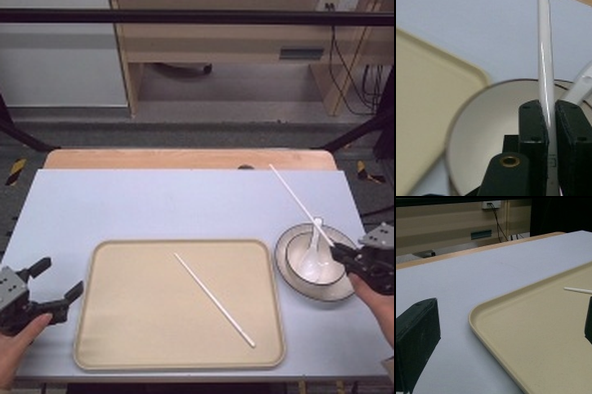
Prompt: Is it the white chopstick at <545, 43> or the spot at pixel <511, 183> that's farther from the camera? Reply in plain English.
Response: Of the pair the white chopstick at <545, 43> and the spot at pixel <511, 183>, the one farther out is the white chopstick at <545, 43>.

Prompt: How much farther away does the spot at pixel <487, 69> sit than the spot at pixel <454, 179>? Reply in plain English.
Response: Along the optical axis, the spot at pixel <487, 69> lies beyond the spot at pixel <454, 179> by 14.7cm.

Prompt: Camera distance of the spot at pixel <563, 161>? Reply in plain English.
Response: The distance between the lens and the spot at pixel <563, 161> is 8.0cm.

